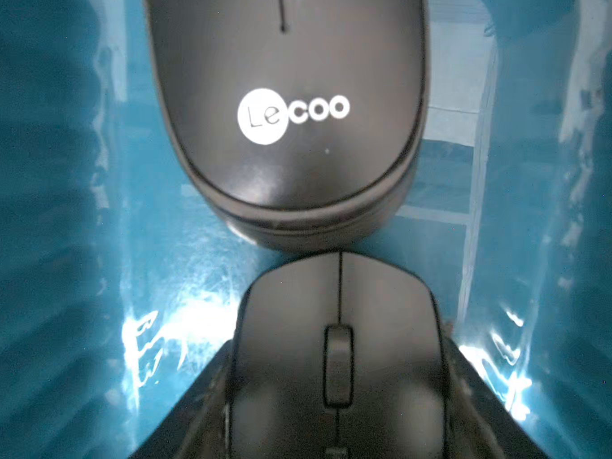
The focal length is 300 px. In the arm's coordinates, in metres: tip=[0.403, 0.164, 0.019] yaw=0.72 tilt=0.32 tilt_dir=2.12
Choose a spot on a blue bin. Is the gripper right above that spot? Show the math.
Blue bin: at (589, 224)
Going straight down, the gripper lands at: (346, 354)
Gap right in the picture ≈ 0.068 m
Gap up in the picture ≈ 0.043 m
Picture right, in the arm's axes = (cos(yaw), sin(yaw)) = (cos(0.72), sin(0.72)) = (0.752, 0.659)
Picture up, in the arm's axes = (-sin(yaw), cos(yaw)) = (-0.659, 0.752)
Move = gap right × picture right + gap up × picture up = 0.068 × (0.752, 0.659) + 0.043 × (-0.659, 0.752) = (0.023, 0.077) m
New position = tip + move = (0.403, 0.164) + (0.023, 0.077) = (0.426, 0.241) m
Length of the move = √(0.023² + 0.077²) = 0.080 m
Lined up (within 0.02 m)? 0.080 ≥ 0.02, so no
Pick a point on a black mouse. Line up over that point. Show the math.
Black mouse: at (287, 15)
Going straight down, the gripper lands at: (346, 354)
Gap right in the picture ≈ -0.013 m
Gap up in the picture ≈ 0.086 m
Picture right, in the arm's axes = (cos(yaw), sin(yaw)) = (cos(0.72), sin(0.72)) = (0.752, 0.659)
Picture up, in the arm's axes = (-sin(yaw), cos(yaw)) = (-0.659, 0.752)
Move = gap right × picture right + gap up × picture up = -0.013 × (0.752, 0.659) + 0.086 × (-0.659, 0.752) = (-0.066, 0.056) m
New position = tip + move = (0.403, 0.164) + (-0.066, 0.056) = (0.337, 0.220) m
Length of the move = √((-0.066)² + 0.056²) = 0.087 m
Lined up before moving (within 0.02 m)? 0.087 ≥ 0.02, so no
